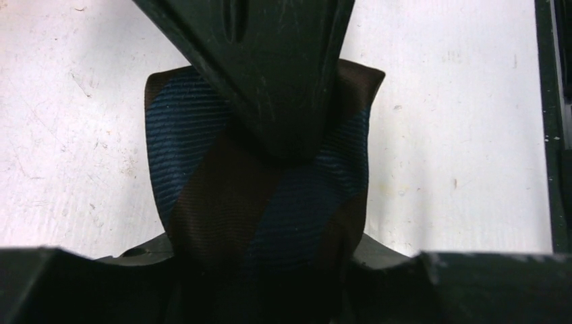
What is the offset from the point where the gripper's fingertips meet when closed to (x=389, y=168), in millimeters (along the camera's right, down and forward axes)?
(69, -15, 27)

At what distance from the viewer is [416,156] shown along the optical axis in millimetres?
178

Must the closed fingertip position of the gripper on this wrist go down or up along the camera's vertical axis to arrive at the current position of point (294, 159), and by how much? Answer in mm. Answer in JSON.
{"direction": "up", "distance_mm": 18}

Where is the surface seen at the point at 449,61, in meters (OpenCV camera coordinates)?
(0.110, -0.069, 0.193)

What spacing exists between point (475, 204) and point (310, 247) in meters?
0.14

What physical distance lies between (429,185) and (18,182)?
245 millimetres

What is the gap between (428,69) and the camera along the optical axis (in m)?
0.19

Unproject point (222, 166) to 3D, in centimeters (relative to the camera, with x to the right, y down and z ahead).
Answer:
(-1.6, 0.0, 7.4)

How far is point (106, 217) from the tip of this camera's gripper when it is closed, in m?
0.10

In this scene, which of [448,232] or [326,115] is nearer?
[326,115]

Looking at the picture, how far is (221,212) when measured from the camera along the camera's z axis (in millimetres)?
74

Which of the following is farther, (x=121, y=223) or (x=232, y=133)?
(x=121, y=223)

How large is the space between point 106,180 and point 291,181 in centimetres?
14.4

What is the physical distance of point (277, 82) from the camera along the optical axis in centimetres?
6.7

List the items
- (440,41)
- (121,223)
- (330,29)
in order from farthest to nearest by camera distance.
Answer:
(440,41) → (121,223) → (330,29)

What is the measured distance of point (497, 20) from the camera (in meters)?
0.20

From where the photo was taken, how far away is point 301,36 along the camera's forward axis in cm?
6.3

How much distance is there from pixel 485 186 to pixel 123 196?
0.22 meters

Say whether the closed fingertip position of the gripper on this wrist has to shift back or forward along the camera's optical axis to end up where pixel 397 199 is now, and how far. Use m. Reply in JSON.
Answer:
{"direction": "forward", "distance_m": 0.023}

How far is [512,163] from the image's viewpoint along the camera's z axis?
177mm

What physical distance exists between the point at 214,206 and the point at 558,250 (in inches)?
8.02

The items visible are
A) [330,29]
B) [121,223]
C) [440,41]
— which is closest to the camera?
[330,29]

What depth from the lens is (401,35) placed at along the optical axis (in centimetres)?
19.7

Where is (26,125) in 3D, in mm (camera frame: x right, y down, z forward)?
(-160, -25, 179)

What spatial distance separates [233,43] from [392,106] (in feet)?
0.48

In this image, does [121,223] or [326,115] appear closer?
[326,115]

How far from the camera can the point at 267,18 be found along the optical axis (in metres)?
0.06
